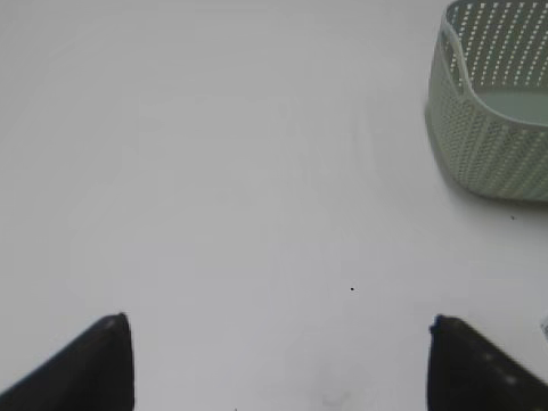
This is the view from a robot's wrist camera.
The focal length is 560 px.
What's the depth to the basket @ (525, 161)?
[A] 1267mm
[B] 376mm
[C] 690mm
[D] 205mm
[B]
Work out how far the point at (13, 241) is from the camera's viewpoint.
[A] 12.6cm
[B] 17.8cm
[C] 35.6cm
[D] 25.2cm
[C]
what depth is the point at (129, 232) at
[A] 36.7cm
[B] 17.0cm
[A]
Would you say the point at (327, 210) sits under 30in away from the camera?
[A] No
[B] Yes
[B]
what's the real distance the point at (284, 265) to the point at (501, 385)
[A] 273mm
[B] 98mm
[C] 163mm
[A]
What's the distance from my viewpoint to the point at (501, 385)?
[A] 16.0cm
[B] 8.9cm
[B]
